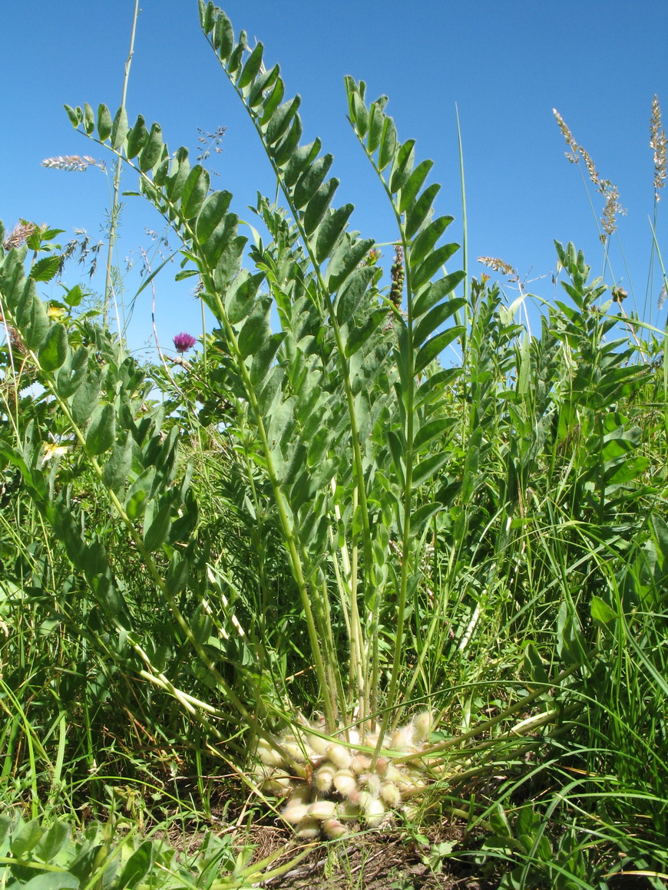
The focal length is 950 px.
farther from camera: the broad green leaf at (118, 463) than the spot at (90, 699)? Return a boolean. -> false
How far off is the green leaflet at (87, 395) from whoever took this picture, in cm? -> 53.6 cm
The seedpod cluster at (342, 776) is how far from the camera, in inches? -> 22.1 in
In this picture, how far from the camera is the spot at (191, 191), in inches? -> 20.7 in
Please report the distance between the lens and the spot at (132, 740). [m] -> 0.610 m
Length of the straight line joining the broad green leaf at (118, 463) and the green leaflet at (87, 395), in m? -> 0.043 m
